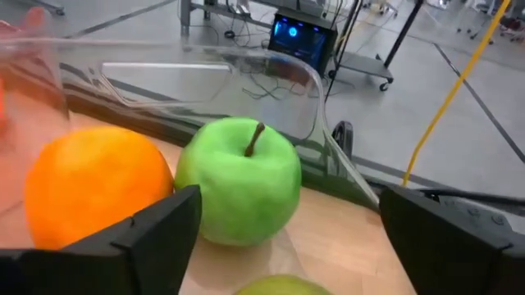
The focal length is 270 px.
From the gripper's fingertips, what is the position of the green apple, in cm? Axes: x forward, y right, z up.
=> (2.6, -2.3, 0.4)
